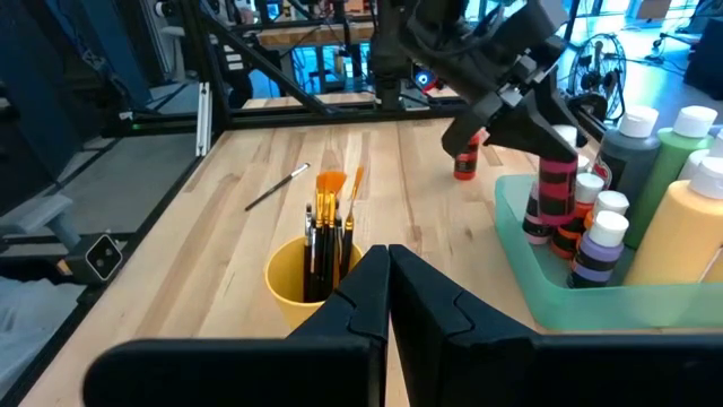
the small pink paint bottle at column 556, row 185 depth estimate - 353 millimetres
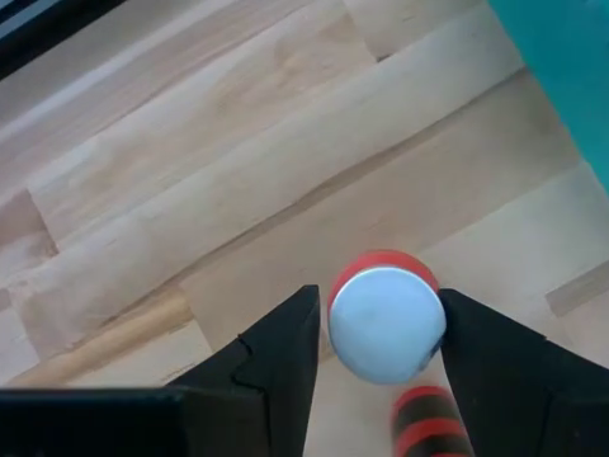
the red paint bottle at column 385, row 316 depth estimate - 92 millimetres
